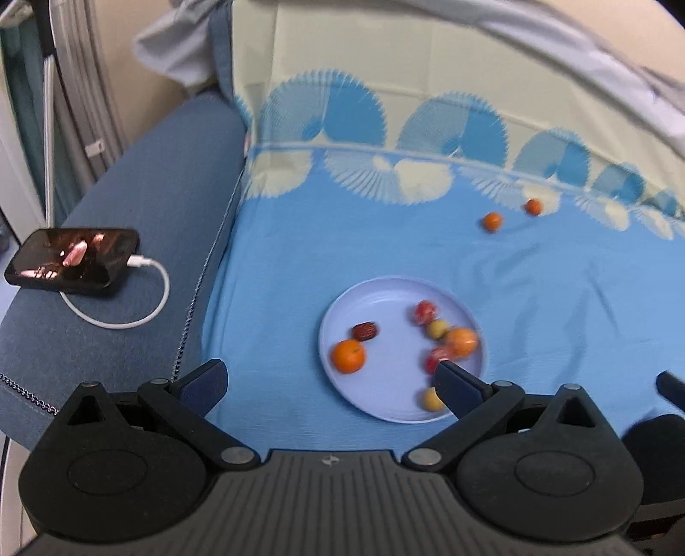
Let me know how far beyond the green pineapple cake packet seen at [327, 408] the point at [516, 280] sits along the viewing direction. I can't find the green pineapple cake packet in this picture.
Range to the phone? 22.0 cm
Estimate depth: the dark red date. 36.6 cm
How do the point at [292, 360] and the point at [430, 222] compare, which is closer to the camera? the point at [292, 360]
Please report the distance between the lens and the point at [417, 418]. 30.9 cm
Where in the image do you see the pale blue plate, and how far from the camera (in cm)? [380, 300], 40.9 cm
